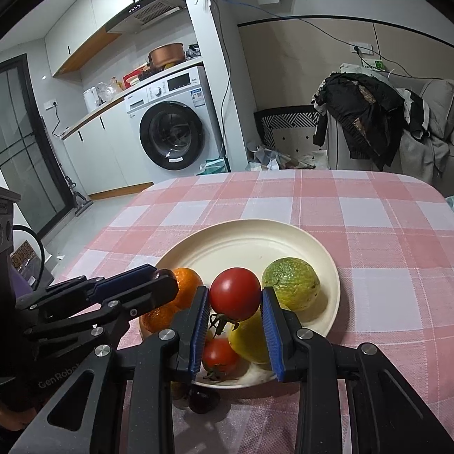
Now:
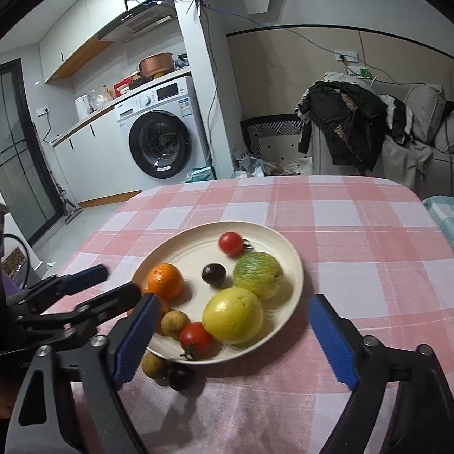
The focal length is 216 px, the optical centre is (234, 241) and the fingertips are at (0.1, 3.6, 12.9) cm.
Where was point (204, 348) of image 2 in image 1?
[230, 368]
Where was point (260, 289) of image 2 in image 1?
[294, 302]
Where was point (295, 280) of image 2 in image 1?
[330, 289]
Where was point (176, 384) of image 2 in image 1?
[197, 407]
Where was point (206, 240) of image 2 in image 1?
[228, 239]
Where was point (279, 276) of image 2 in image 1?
[316, 287]
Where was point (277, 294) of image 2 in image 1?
[312, 305]
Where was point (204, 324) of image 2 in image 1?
[231, 341]
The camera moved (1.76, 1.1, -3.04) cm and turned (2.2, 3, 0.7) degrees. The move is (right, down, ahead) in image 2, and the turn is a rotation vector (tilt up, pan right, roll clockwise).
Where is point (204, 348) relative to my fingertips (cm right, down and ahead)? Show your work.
Same point in image 1: (230, 368)
Lens distortion: too large to triangulate
Depth ≈ 17.9 cm
Right of the camera ≈ -2.8 cm
Down from the camera ≈ 9.8 cm
From the fingertips = (right, down, depth) − fingertips = (-2.8, 9.8, 17.9) − (0.1, 3.6, 12.9) = (-2.9, 6.2, 5.0) cm
If I closed now, would that point be between the fingertips? no
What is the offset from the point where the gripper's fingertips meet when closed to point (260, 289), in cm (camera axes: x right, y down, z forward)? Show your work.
Same point in image 1: (294, 302)
Lens distortion: too large to triangulate
Depth ≈ 20.3 cm
Right of the camera ≈ 2.5 cm
Down from the camera ≈ 4.7 cm
From the fingertips = (right, down, depth) − fingertips = (2.5, 4.7, 20.3) − (0.1, 3.6, 12.9) = (2.4, 1.1, 7.4) cm
If I closed now, would that point be between the fingertips? no
